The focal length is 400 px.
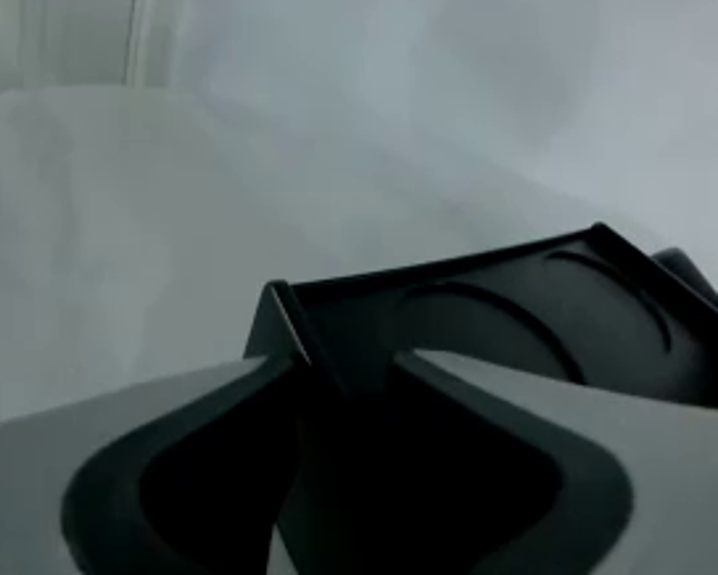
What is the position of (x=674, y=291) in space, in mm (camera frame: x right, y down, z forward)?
(174, 12, 196)

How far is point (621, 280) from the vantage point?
0.644 feet

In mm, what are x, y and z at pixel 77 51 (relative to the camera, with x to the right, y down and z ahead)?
(-564, -431, 581)

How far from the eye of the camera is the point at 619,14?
1.221 ft

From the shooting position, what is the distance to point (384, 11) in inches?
17.29

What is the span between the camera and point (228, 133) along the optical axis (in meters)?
0.38

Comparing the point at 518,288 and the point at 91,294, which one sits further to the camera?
the point at 91,294

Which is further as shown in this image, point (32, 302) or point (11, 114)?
point (11, 114)

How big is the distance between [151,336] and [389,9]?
480 millimetres

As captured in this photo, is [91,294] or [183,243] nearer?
[91,294]

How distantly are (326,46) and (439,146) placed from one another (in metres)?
0.22

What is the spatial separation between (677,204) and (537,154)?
235mm

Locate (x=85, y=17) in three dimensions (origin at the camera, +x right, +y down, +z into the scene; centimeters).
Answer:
(-52.7, -47.8, 53.5)

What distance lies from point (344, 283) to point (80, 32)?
0.82 meters

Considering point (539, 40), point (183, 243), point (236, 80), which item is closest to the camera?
point (183, 243)

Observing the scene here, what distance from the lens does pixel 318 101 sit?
0.54 metres

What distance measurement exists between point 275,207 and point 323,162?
110 mm

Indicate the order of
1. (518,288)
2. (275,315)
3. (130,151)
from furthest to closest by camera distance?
(130,151), (518,288), (275,315)

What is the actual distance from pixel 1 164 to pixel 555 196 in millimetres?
635

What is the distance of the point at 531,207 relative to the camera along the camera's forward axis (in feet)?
1.61

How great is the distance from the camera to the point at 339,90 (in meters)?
0.52

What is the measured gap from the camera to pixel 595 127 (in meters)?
0.47

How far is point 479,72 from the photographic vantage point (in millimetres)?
461
